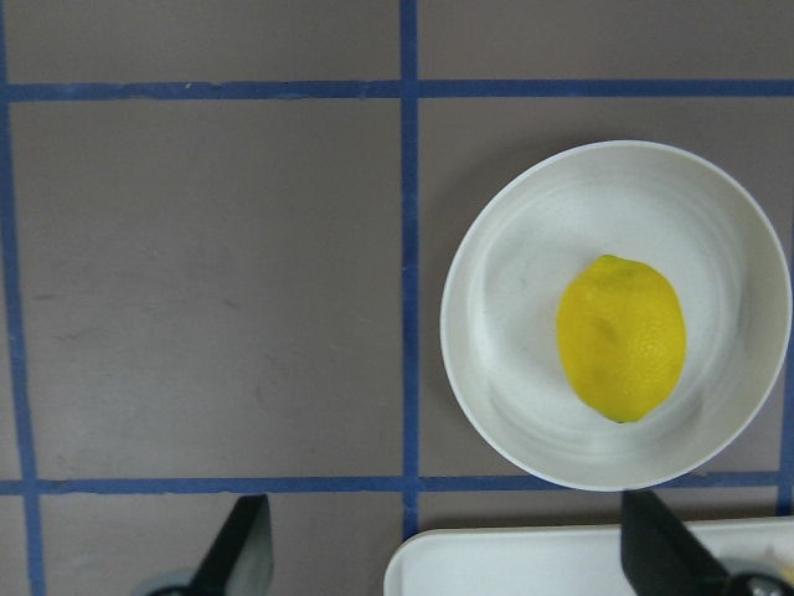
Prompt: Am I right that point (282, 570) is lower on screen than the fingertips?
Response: yes

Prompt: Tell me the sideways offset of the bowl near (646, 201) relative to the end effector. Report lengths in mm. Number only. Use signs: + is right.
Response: 132

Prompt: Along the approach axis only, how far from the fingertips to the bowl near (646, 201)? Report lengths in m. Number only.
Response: 0.189

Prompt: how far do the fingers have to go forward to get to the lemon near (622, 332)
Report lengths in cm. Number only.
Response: 13.1

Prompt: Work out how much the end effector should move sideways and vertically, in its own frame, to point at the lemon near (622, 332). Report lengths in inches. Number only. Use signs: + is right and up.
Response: (3.9, 1.0)

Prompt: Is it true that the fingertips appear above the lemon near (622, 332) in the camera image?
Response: no

